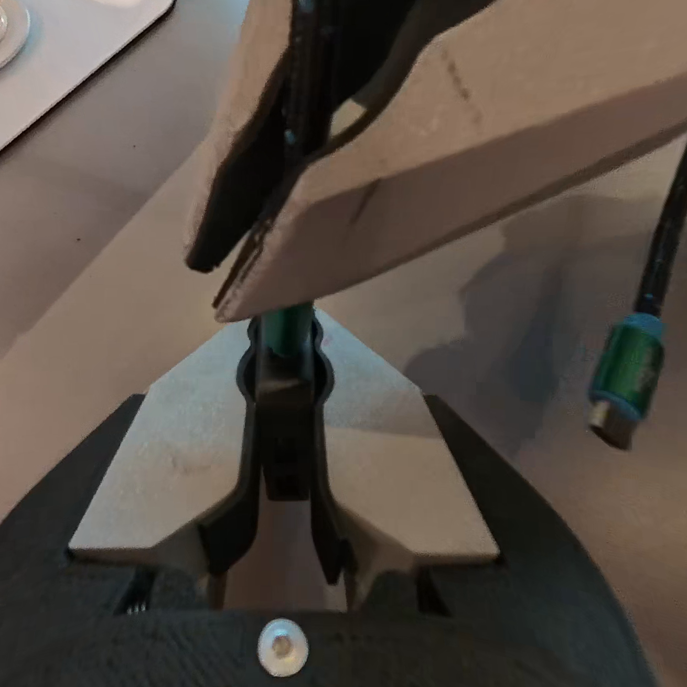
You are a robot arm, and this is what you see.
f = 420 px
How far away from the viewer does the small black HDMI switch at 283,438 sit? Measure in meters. 0.097 meters
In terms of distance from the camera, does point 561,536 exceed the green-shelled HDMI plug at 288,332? No
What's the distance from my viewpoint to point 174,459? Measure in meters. 0.075 meters
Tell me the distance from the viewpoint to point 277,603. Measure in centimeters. 13.6 centimeters
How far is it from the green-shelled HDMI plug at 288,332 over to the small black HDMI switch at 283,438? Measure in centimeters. 2.5 centimeters
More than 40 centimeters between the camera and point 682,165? No
